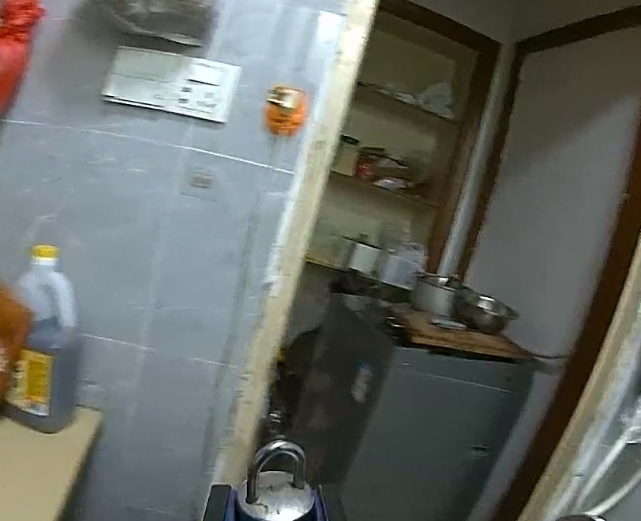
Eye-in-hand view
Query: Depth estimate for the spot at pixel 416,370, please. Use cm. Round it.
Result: Approximately 117cm.
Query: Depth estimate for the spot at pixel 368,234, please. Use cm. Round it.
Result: Approximately 214cm.
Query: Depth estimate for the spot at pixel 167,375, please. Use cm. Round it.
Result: Approximately 70cm.
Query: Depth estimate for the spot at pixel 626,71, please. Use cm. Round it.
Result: Approximately 119cm.
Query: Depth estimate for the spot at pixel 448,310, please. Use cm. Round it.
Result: Approximately 146cm.
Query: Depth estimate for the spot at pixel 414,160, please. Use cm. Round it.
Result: Approximately 211cm.
